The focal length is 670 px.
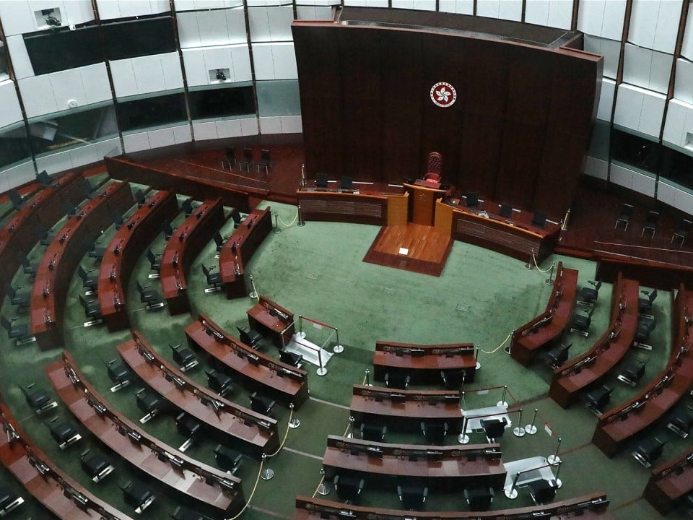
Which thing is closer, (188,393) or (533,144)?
(188,393)

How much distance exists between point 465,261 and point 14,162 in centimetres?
1021

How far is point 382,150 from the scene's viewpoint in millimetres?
15150

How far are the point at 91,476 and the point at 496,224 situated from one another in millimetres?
8623

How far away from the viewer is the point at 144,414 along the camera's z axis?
10580 mm

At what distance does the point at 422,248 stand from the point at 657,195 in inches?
206

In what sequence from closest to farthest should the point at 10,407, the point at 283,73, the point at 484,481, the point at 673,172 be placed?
1. the point at 484,481
2. the point at 10,407
3. the point at 673,172
4. the point at 283,73

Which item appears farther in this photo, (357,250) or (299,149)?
(299,149)

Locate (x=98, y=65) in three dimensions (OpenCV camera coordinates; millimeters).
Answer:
(-5632, -4433, 15621)

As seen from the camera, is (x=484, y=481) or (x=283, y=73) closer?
(x=484, y=481)

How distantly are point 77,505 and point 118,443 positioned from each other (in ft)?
3.39

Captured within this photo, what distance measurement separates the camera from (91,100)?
15871mm

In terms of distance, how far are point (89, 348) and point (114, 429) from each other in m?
2.55

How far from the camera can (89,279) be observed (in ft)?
42.5

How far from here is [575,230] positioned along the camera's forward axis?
14.0m

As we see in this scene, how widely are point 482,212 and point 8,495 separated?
383 inches

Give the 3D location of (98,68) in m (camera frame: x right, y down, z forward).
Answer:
(-5.64, -4.38, 15.65)

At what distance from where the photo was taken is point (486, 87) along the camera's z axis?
13.6m

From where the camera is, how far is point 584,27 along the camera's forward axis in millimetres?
13688

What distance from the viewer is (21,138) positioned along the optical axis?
50.3 ft

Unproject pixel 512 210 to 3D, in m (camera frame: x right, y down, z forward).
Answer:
(3.49, -1.04, 13.90)

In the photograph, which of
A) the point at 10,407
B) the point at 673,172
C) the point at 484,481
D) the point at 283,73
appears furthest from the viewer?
the point at 283,73

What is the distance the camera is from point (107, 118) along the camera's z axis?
16.4m
